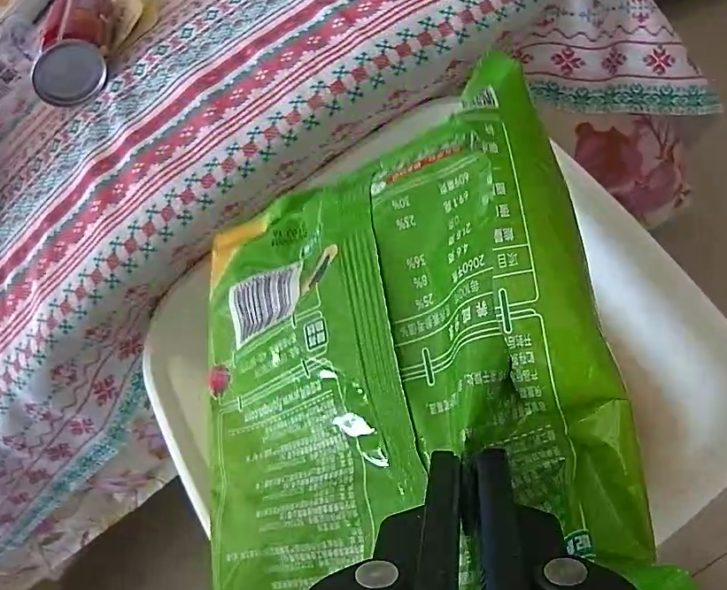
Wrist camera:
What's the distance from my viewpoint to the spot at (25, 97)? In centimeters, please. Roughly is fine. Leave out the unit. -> 36
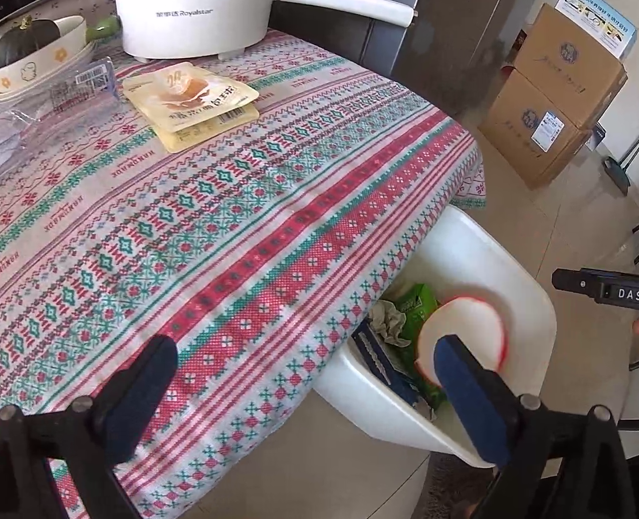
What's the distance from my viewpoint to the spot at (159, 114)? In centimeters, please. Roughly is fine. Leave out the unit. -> 22
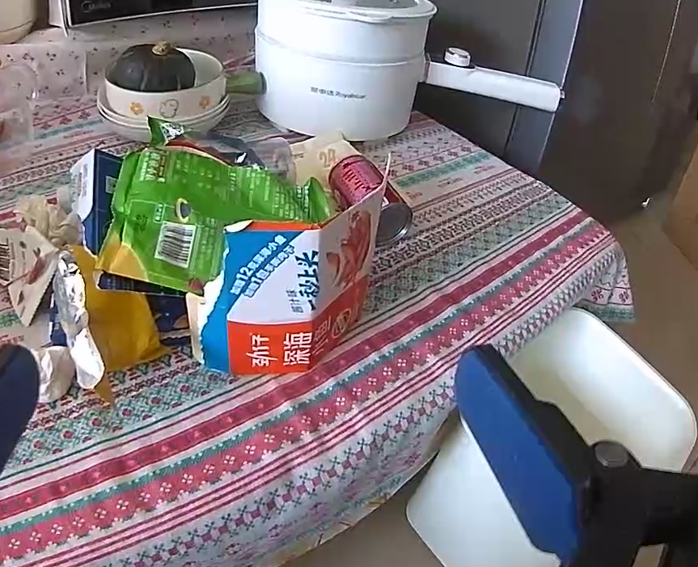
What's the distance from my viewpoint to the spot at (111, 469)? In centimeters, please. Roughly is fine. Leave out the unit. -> 27
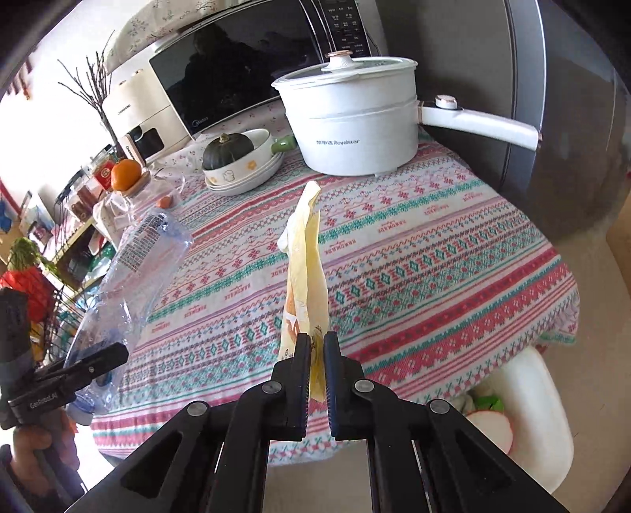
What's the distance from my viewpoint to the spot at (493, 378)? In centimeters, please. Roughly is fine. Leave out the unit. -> 19
